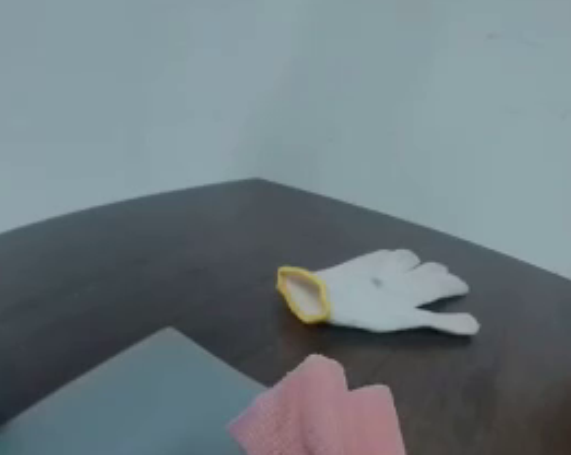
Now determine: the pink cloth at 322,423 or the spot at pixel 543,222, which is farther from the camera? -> spot at pixel 543,222
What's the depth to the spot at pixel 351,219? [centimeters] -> 54.5
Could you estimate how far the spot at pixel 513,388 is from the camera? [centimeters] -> 19.0
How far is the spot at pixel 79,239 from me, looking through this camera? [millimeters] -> 414
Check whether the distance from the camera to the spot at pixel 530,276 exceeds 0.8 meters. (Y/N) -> N.
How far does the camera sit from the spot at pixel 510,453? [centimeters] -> 13.8
